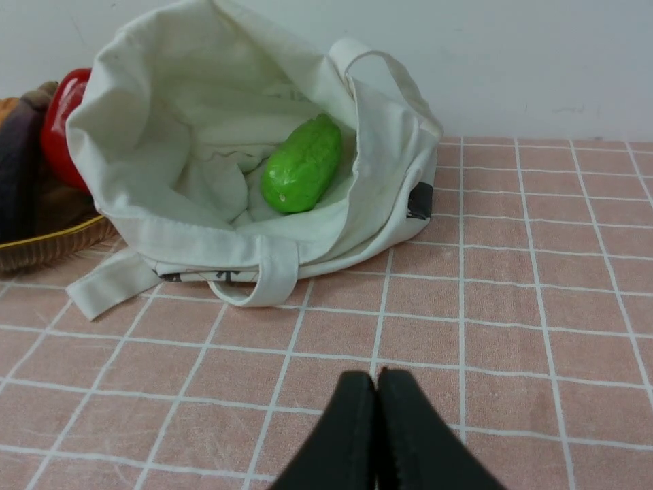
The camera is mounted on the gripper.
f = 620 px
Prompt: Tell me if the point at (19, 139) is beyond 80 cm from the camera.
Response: No

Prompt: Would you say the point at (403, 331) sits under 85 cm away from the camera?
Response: Yes

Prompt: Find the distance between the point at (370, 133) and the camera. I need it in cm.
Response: Depth: 41.0 cm.

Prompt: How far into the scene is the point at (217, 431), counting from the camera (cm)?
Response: 29.5 cm from the camera.

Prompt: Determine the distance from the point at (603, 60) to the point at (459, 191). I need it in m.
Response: roughly 0.170 m

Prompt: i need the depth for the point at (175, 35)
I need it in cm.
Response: The depth is 38.9 cm.

